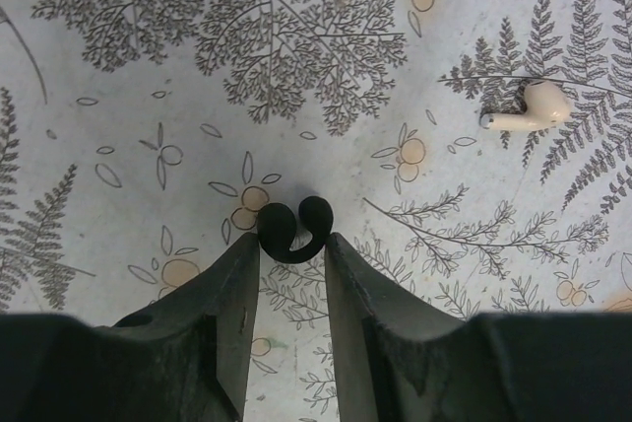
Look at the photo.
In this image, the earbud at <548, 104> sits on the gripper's right.
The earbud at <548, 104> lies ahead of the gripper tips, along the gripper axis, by 4.1 cm.
